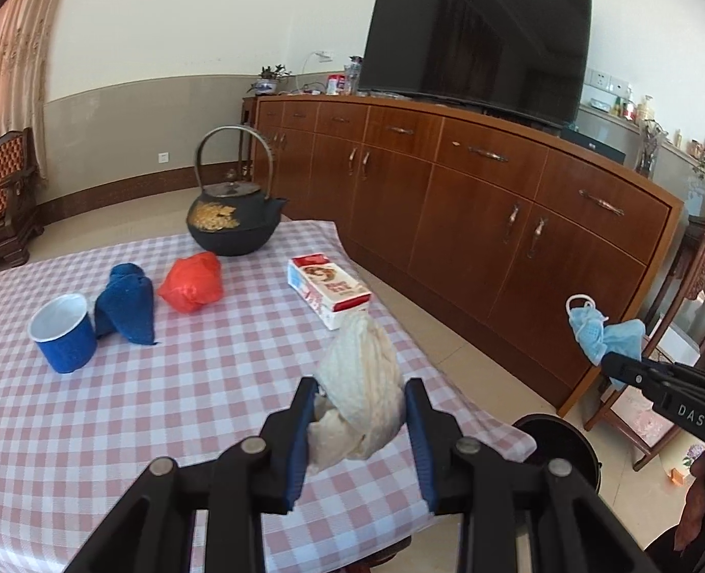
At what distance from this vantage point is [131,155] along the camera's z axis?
1.838 metres

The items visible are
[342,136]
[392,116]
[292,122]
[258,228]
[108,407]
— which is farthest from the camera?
[292,122]

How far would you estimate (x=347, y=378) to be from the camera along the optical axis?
97mm

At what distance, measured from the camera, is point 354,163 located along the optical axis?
130.6cm

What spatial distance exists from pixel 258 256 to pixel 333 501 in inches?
14.20

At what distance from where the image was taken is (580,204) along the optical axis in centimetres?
65.4

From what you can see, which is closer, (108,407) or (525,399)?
(108,407)

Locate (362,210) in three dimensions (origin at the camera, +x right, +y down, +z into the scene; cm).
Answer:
(4.1, -33.3, 134.1)

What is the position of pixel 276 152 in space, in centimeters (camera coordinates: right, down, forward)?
(-47.8, -84.9, 180.1)

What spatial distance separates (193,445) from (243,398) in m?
0.062

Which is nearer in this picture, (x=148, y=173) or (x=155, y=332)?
(x=155, y=332)

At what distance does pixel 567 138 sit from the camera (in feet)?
2.232

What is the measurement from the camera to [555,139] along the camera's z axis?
0.655 meters

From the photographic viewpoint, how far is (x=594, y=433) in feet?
2.380

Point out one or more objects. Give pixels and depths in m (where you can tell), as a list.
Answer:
- crumpled red plastic bag (192,281): 0.298 m
- bunched dark blue cloth (129,304): 0.278 m
- black cast-iron kettle (233,223): 0.398 m
- pink-and-white checked tablecloth (175,409): 0.217 m
- blue paper cup (62,335)
- red-and-white carton (330,292): 0.332 m

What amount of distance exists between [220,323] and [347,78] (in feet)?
5.946

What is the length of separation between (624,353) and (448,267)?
0.923m

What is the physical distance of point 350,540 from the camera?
0.512 feet
